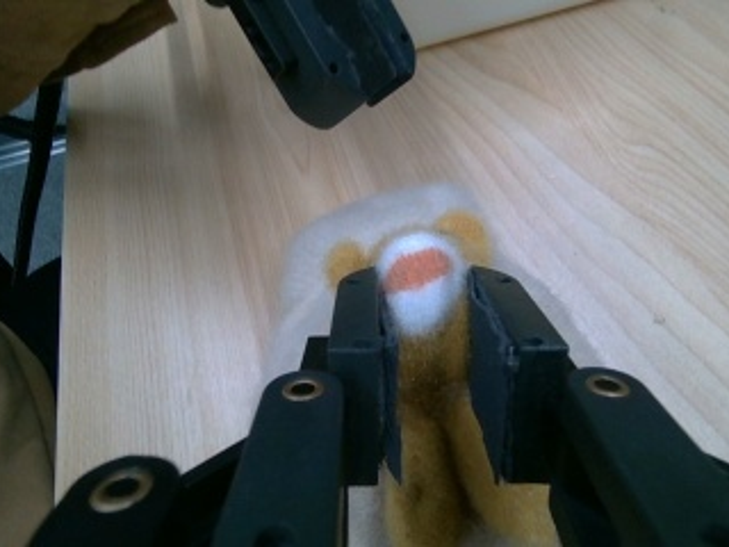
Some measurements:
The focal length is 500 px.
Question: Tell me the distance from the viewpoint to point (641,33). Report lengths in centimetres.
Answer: It's about 27.4 cm away.

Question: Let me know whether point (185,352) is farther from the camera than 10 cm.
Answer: yes

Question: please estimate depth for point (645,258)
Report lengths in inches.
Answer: Estimated at 7.9 in.

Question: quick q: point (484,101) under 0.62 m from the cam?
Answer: yes

